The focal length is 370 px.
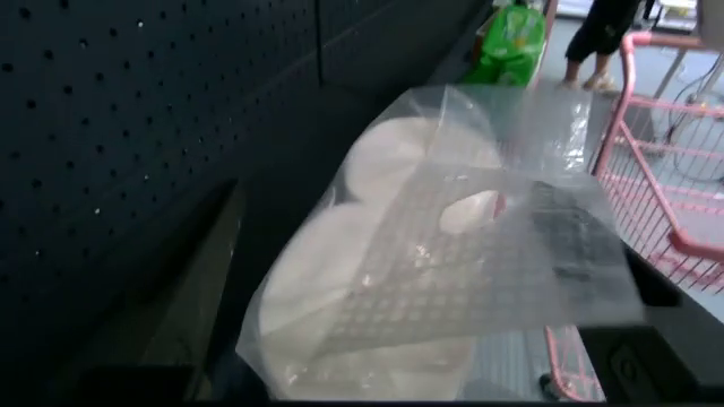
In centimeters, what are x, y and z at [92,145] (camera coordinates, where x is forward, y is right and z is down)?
(29.9, -21.7, -5.4)

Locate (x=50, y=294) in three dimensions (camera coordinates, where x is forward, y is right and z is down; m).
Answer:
(0.295, -0.246, 0.066)

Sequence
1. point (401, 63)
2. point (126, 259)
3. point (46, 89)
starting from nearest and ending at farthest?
point (46, 89) < point (126, 259) < point (401, 63)

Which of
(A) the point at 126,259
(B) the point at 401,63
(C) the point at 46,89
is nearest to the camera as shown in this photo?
(C) the point at 46,89

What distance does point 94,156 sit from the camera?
302 millimetres

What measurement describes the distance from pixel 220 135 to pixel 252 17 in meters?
0.14

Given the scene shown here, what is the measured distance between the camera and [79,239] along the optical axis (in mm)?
307

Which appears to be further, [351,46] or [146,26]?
[351,46]

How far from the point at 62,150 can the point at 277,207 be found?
172mm

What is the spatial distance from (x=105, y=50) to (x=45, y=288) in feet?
0.63

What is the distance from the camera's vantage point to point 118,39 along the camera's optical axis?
0.29 meters

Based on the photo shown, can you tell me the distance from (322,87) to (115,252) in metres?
0.35

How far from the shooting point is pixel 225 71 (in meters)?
0.40

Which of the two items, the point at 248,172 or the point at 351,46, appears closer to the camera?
the point at 248,172

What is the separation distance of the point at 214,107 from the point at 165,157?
0.255ft

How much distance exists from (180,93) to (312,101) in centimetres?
20.0

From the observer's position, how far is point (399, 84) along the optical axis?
564 millimetres

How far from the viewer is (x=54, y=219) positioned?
28.7 cm

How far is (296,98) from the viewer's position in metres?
0.52

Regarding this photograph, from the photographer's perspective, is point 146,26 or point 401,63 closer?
point 146,26

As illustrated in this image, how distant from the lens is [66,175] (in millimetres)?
287

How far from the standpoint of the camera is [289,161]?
0.42m

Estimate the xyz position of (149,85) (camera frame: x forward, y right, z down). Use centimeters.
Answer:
(32.9, -18.7, -11.2)
